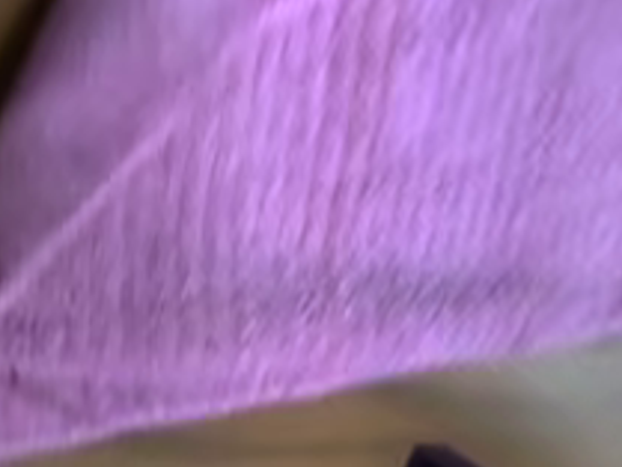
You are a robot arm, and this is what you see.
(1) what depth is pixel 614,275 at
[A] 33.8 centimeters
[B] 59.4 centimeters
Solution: A
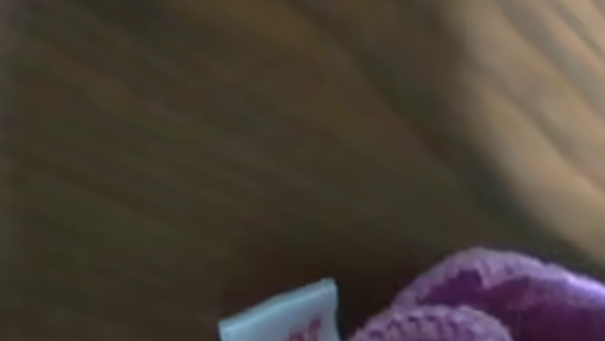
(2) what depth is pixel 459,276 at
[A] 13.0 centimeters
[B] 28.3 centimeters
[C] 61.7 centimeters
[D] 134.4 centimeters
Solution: A
